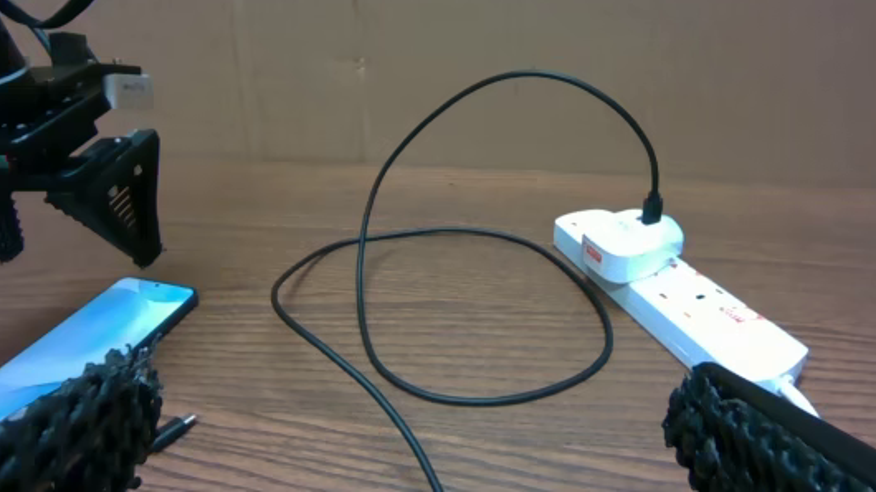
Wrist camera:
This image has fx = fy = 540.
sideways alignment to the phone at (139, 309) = 21.2 cm left.
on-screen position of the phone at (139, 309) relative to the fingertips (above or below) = Above.
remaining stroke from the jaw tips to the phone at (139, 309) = 24.7 cm.
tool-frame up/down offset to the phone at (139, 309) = 16.9 cm down.
